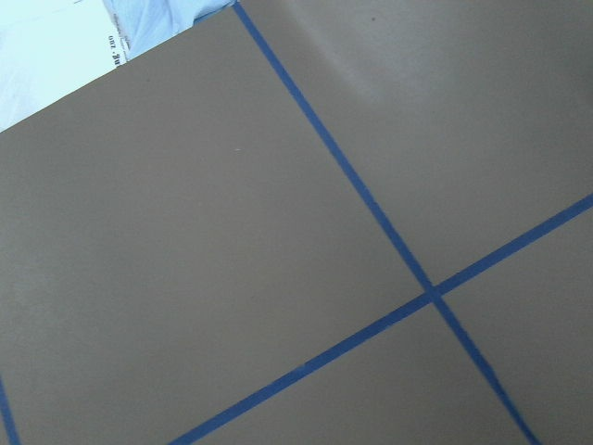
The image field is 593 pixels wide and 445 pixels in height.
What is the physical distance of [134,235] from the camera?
1.460 feet

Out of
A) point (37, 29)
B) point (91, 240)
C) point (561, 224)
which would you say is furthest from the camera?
point (37, 29)

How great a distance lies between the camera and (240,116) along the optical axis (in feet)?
1.541

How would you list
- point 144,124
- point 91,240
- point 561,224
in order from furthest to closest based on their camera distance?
point 144,124 > point 91,240 > point 561,224

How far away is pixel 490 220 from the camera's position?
399 mm

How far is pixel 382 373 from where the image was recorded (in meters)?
0.373

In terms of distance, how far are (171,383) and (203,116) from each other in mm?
278

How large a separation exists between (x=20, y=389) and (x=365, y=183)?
39.1 cm

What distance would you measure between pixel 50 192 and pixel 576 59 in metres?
0.572

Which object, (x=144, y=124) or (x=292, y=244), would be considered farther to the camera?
(x=144, y=124)

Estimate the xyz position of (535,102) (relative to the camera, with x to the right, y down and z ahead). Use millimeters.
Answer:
(237, -122, 427)

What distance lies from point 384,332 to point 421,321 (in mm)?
34

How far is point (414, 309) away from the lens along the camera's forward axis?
38.5 cm

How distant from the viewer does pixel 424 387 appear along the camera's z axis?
0.365 meters

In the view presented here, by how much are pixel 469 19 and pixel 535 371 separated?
361 millimetres

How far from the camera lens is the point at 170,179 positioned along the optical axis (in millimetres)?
458

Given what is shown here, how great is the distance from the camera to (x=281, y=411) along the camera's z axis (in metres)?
0.376

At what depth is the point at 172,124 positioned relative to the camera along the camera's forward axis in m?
0.478

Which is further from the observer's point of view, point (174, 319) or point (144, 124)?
point (144, 124)

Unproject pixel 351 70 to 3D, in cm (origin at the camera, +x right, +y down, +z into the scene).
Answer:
(5.9, -16.7, 46.7)

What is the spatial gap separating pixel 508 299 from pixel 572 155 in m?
0.154

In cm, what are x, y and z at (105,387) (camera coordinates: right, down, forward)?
(-18.0, 15.2, 40.3)
